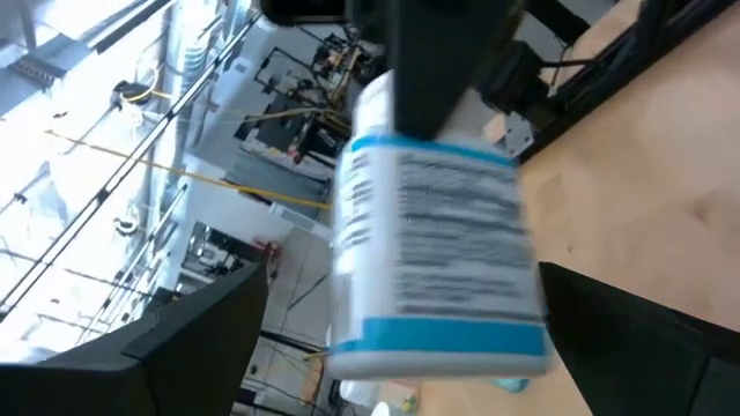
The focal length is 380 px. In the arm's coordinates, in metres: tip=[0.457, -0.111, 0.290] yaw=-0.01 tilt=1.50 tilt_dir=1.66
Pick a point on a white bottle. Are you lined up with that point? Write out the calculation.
White bottle: pixel (437, 305)
Going straight down, the gripper lands: below the picture
Gap right in the picture ≈ 0.011 m
Gap up in the picture ≈ -0.024 m (as if seen from straight overhead; perspective puts the point's pixel above the landing spot)
Picture right, in the arm's axes = (cos(yaw), sin(yaw)) = (cos(-0.01), sin(-0.01)) = (1.000, -0.010)
Picture up, in the arm's axes = (-sin(yaw), cos(yaw)) = (0.010, 1.000)
Move = gap right * picture right + gap up * picture up = 0.011 * (1.000, -0.010) + (-0.024) * (0.010, 1.000) = (0.011, -0.024) m
New position = tip + move = (0.457, -0.111) + (0.011, -0.024) = (0.468, -0.135) m
Distance to move = sqrt(0.011^2 + (-0.024)^2) = 0.026 m
Lined up (within 0.02 m)? 0.026 >= 0.02, so no
